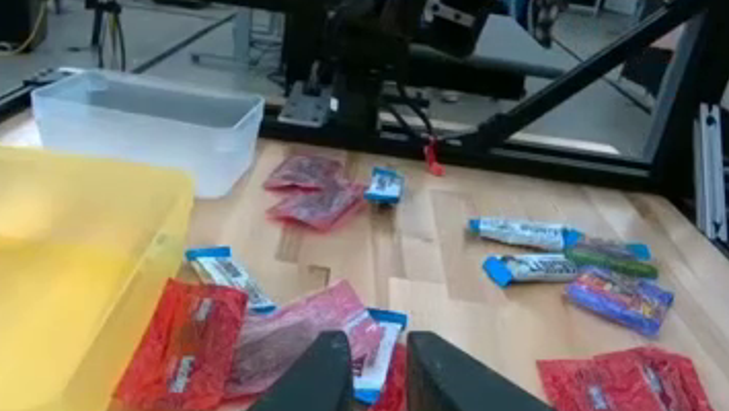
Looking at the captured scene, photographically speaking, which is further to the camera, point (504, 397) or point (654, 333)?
point (654, 333)

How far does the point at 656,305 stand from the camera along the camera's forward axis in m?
0.50

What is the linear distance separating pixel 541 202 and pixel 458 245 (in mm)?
163

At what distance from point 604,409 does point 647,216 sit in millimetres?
369

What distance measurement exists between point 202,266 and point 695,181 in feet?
1.84

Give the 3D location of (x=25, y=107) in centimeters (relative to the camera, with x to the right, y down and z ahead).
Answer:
(-37.3, -10.7, 71.2)

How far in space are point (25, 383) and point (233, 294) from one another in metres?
0.13

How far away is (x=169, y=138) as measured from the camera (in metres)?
0.56

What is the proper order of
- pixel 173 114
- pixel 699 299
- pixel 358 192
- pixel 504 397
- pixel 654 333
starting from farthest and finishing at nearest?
pixel 173 114 > pixel 358 192 > pixel 699 299 > pixel 654 333 > pixel 504 397

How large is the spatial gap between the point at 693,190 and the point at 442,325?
1.445 feet

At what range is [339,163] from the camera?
0.71 meters

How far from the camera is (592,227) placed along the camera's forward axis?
649 millimetres

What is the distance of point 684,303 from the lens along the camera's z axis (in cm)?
53.0

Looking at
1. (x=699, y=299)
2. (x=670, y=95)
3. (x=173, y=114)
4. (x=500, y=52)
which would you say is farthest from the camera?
(x=500, y=52)

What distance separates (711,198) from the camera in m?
0.69

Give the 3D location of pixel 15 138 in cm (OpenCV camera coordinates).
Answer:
(-33.9, -6.5, 62.6)

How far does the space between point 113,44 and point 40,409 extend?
1112 millimetres

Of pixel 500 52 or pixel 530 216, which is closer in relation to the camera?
pixel 530 216

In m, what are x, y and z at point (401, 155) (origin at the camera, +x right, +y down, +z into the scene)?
(0.040, -0.056, 0.757)

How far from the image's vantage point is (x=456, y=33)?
57.3cm

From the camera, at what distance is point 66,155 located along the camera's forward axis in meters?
0.45

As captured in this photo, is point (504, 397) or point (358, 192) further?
point (358, 192)

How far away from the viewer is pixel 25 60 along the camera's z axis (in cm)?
402.7
